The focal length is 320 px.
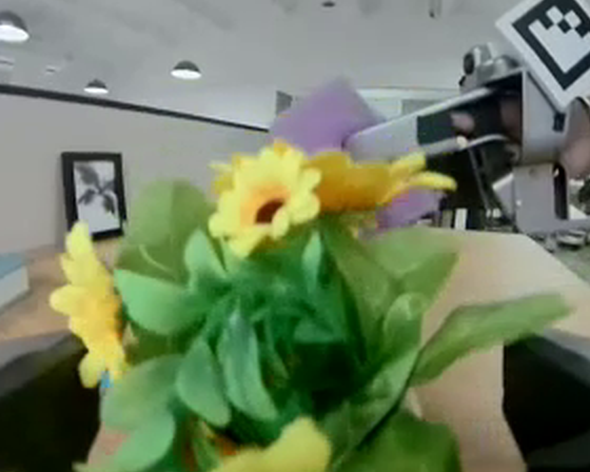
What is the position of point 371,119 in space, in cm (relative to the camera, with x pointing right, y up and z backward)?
(5.6, 8.4, -21.3)

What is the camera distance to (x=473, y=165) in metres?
0.192

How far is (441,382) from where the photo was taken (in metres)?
0.217

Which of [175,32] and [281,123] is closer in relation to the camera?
[281,123]

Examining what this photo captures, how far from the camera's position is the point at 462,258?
19.79 inches

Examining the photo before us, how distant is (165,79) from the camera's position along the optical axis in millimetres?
5305

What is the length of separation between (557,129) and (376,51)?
5546 millimetres

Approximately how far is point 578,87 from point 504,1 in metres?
5.355

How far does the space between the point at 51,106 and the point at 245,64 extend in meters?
5.547

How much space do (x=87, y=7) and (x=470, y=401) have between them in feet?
19.589

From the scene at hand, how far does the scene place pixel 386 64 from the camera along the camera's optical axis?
15.335ft

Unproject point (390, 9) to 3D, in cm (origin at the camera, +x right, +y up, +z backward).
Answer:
(159.9, 373.4, -429.3)

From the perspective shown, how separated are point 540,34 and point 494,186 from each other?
10.1cm

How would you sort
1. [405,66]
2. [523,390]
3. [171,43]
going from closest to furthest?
[523,390]
[405,66]
[171,43]

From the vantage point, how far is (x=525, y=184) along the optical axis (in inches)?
6.79

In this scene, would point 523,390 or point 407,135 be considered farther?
point 407,135

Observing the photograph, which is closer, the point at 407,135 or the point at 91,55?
the point at 407,135

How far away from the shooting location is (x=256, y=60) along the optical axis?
507.5cm

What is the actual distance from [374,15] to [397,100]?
1.523m

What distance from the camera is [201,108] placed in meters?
5.468

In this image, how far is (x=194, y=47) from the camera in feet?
16.701

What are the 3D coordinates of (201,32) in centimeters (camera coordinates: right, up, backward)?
(-179.1, 370.2, -499.0)

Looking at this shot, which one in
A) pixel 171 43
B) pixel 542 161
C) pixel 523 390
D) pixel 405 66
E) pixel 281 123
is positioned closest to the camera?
pixel 523 390
